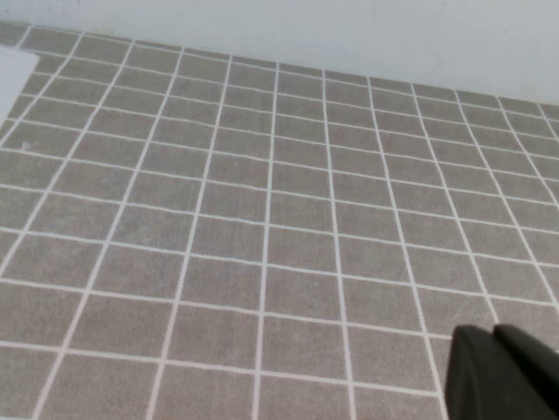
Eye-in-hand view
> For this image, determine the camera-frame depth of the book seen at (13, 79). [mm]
455 mm
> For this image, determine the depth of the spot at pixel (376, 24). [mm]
548 mm
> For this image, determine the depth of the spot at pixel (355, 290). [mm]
336 mm
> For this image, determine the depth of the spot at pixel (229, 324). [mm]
299 mm
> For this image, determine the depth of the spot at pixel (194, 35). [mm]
555 mm
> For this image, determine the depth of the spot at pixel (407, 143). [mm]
491 mm
